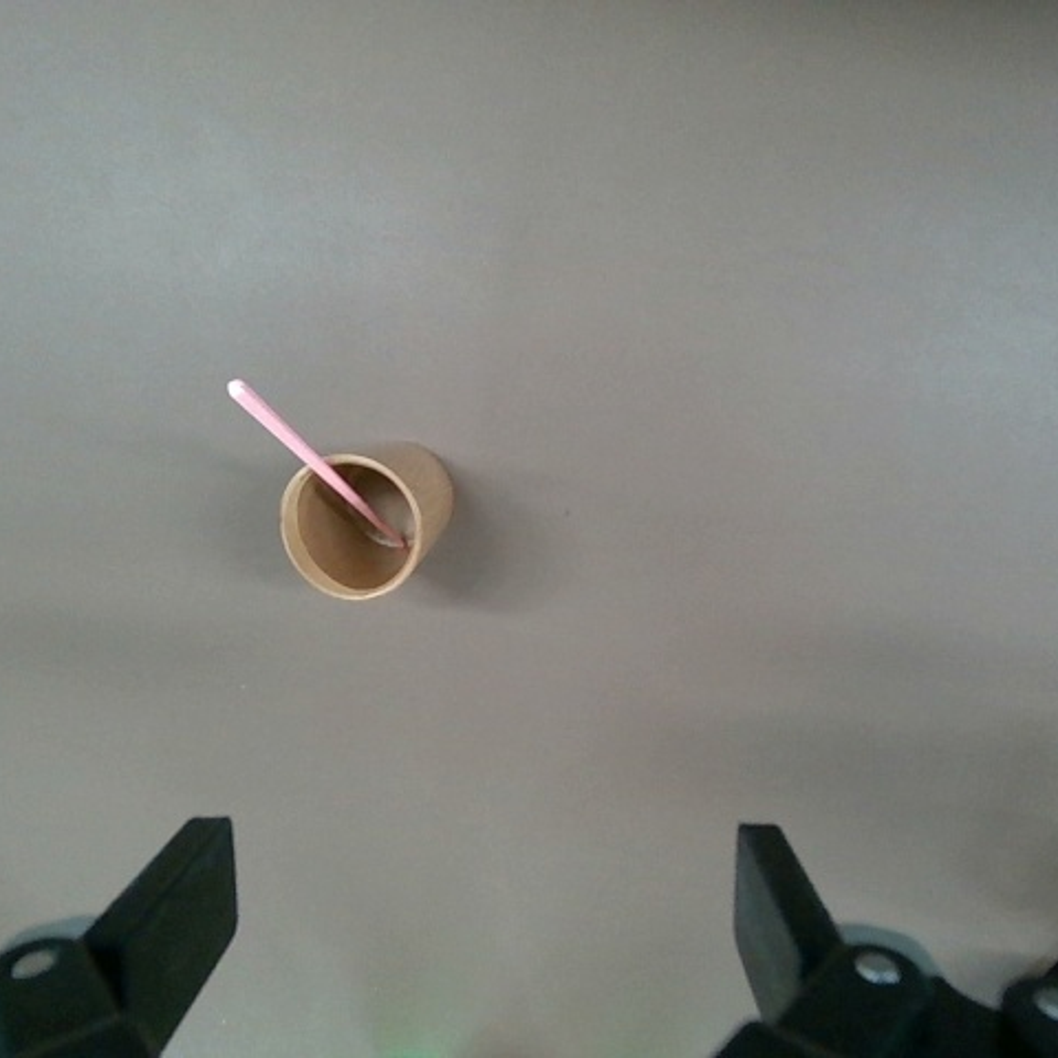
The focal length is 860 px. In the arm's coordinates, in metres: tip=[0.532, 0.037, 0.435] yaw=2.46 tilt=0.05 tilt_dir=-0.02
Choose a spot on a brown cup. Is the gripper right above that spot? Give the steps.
Brown cup: pixel (336, 549)
Where the gripper would land: (550, 528)
Error right in the image ≈ -0.131 m
Error up in the image ≈ -0.002 m
Image right, in the arm's axes = (cos(yaw), sin(yaw)) = (cos(2.46), sin(2.46)) = (-0.777, 0.630)
Image up, in the arm's axes = (-sin(yaw), cos(yaw)) = (-0.630, -0.777)
Move = error right × image right + error up × image up = -0.131 × (-0.777, 0.630) + (-0.002) × (-0.630, -0.777) = (0.103, -0.081) m
New position = tip + move = (0.532, 0.037) + (0.103, -0.081) = (0.635, -0.044) m
Distance to move = √(0.103² + (-0.081)²) = 0.131 m
Lined up (within 0.02 m)? 0.131 ≥ 0.02, so no
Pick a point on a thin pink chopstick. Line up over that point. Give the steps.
Thin pink chopstick: pixel (243, 395)
Where the gripper would land: (550, 528)
Error right in the image ≈ -0.129 m
Error up in the image ≈ 0.090 m
Image right, in the arm's axes = (cos(yaw), sin(yaw)) = (cos(2.46), sin(2.46)) = (-0.777, 0.630)
Image up, in the arm's axes = (-sin(yaw), cos(yaw)) = (-0.630, -0.777)
Move = error right × image right + error up × image up = -0.129 × (-0.777, 0.630) + 0.090 × (-0.630, -0.777) = (0.044, -0.151) m
New position = tip + move = (0.532, 0.037) + (0.044, -0.151) = (0.576, -0.114) m
Distance to move = √(0.044² + (-0.151)²) = 0.157 m
Lined up before the move (within 0.02 m)? 0.157 ≥ 0.02, so no
